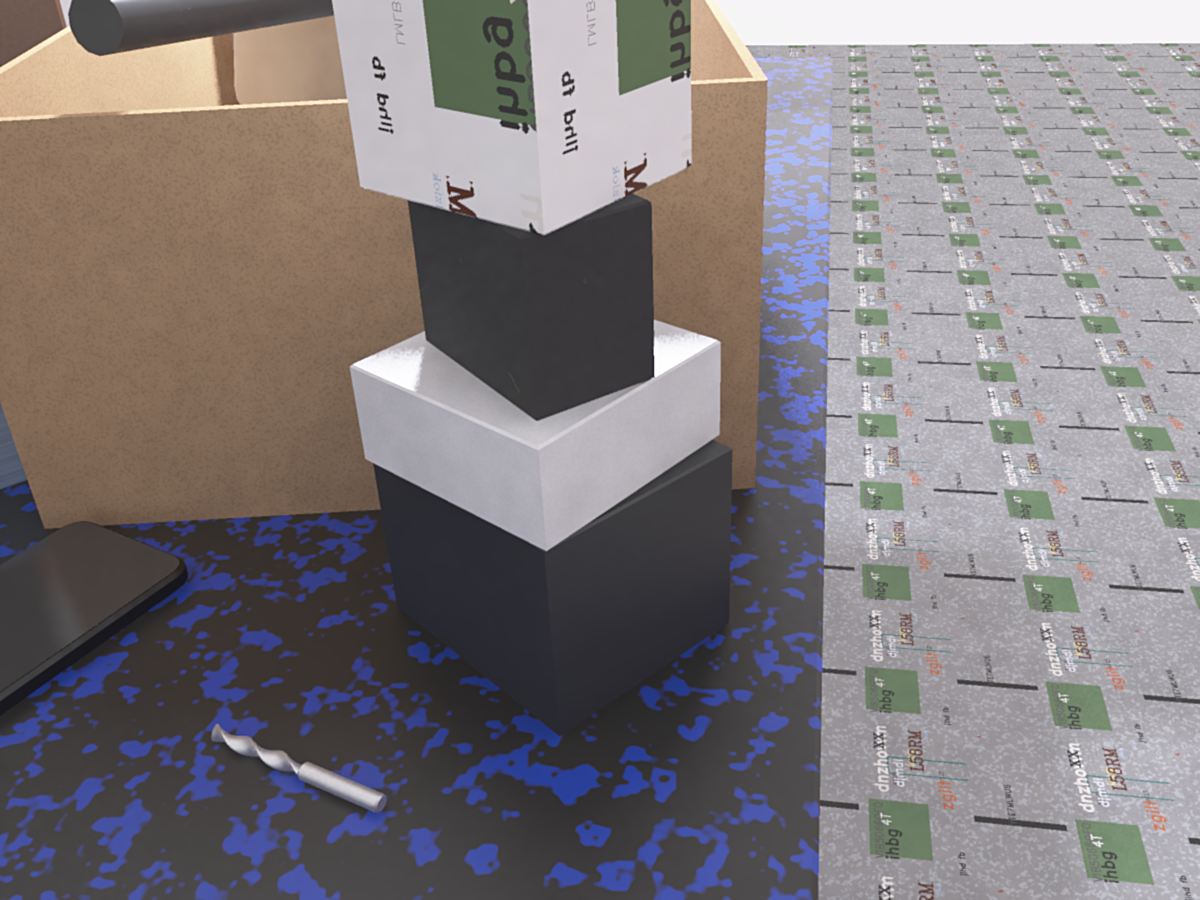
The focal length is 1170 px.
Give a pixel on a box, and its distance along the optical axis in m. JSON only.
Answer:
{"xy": [541, 302], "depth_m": 0.315}

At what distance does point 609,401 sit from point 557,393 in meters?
0.017

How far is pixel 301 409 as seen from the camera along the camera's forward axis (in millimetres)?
470

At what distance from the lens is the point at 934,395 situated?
224.9 cm

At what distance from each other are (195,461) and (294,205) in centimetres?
12.1

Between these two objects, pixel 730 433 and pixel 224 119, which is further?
pixel 730 433

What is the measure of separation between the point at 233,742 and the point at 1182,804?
1329 mm

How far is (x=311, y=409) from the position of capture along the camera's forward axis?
470 mm

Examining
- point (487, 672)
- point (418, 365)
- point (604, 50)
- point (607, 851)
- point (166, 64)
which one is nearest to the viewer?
point (604, 50)

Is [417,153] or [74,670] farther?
[74,670]

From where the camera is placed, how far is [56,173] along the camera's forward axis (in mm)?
417

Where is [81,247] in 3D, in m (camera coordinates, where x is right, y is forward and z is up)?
(-0.190, 0.432, 0.074)

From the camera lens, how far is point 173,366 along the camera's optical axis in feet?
1.503

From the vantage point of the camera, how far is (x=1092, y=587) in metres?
1.735

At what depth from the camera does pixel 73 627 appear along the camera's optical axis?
42.4 centimetres

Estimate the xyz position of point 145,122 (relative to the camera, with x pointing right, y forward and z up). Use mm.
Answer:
(-158, 409, 114)

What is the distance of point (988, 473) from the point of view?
2008mm
